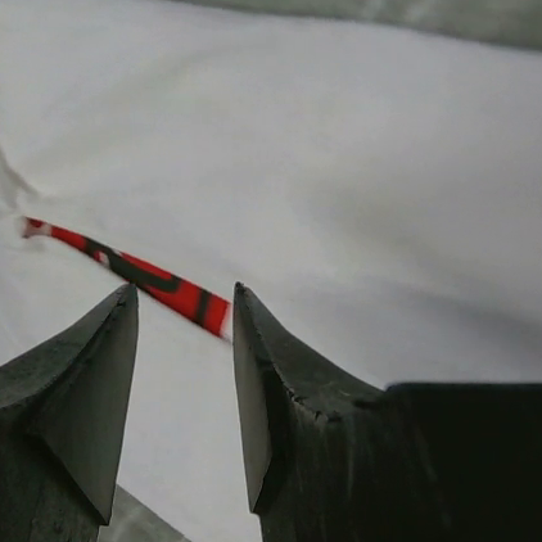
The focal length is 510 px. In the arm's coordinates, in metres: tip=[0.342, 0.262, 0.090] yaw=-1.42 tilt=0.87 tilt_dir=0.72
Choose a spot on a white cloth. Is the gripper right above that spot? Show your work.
White cloth: pixel (398, 183)
Going straight down, the gripper lands at: (291, 251)
Error right in the image ≈ 0.042 m
Error up in the image ≈ 0.030 m
Image right, in the arm's axes = (cos(yaw), sin(yaw)) = (cos(-1.42), sin(-1.42)) = (0.150, -0.989)
Image up, in the arm's axes = (-sin(yaw), cos(yaw)) = (0.989, 0.150)
Move = error right × image right + error up × image up = 0.042 × (0.150, -0.989) + 0.030 × (0.989, 0.150) = (0.036, -0.037) m
New position = tip + move = (0.342, 0.262) + (0.036, -0.037) = (0.378, 0.225) m
Length of the move = √(0.036² + (-0.037)²) = 0.052 m
Lined up (within 0.02 m)? 0.052 ≥ 0.02, so no
